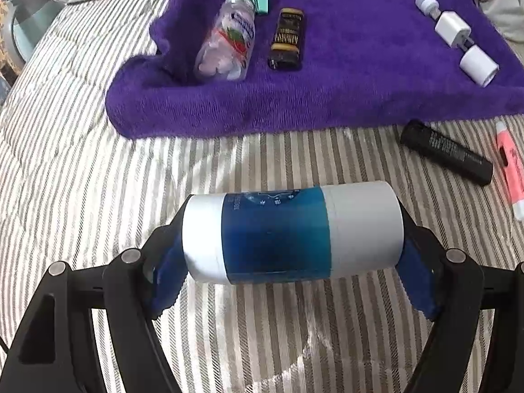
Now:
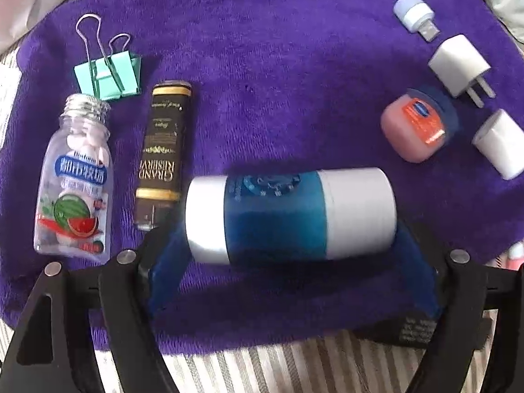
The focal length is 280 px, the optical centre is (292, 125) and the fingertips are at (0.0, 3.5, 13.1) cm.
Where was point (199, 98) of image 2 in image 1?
[306, 20]
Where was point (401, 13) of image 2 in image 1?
[419, 3]
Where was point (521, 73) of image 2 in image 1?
[496, 38]
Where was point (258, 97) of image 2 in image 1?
[338, 28]
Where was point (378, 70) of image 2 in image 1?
[405, 28]
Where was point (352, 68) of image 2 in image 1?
[390, 25]
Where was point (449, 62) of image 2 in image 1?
[445, 24]
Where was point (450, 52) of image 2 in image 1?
[445, 18]
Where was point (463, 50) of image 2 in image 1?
[453, 18]
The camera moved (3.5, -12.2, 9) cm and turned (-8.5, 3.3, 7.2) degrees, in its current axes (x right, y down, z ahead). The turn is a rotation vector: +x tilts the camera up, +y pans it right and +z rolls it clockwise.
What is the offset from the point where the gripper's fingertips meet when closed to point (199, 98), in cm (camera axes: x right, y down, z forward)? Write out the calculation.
In image 1: (306, 20)
Lens distortion: too large to triangulate
Depth by eye: about 14.6 cm
Right of the camera: about -5.1 cm
Down from the camera: about -1.5 cm
From the fingertips = (right, down, depth) - fingertips = (-5.1, -1.5, 14.6) - (0.0, 3.5, 13.1) = (-5.1, -5.0, 1.5) cm
Is that point where the fingertips would close? no
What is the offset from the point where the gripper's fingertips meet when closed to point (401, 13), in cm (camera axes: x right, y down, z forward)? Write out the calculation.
In image 1: (419, 3)
Lens distortion: too large to triangulate
Depth by eye: about 17.3 cm
Right of the camera: about 7.5 cm
Down from the camera: about -7.8 cm
From the fingertips = (right, down, depth) - fingertips = (7.5, -7.8, 17.3) - (0.0, 3.5, 13.1) = (7.5, -11.3, 4.2) cm
Is that point where the fingertips would close? no
